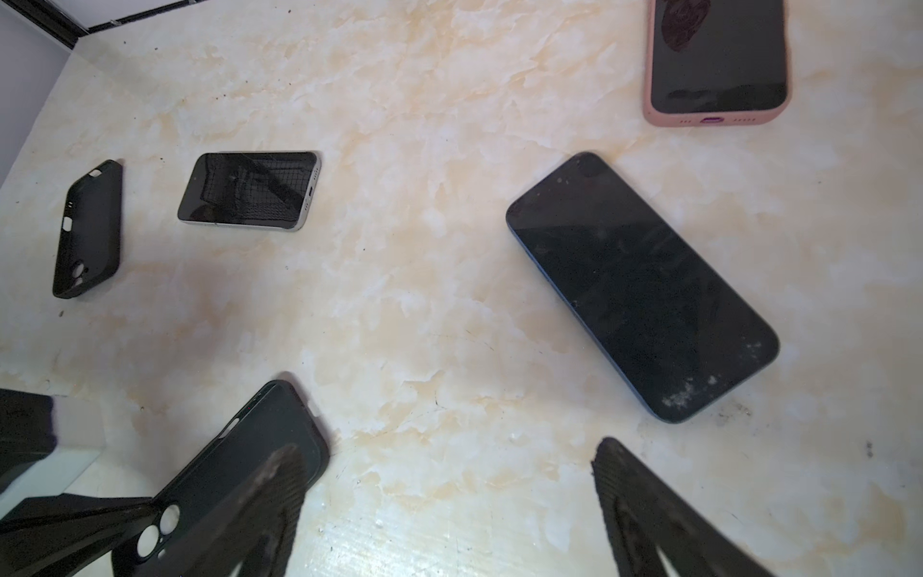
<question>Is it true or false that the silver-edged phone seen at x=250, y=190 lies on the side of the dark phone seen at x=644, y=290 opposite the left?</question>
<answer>false</answer>
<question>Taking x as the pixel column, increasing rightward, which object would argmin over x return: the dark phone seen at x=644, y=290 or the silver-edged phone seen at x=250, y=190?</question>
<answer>the silver-edged phone</answer>
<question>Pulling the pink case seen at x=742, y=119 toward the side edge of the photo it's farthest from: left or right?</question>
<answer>left</answer>
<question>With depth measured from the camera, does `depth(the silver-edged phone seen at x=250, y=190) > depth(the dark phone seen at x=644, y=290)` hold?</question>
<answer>yes</answer>
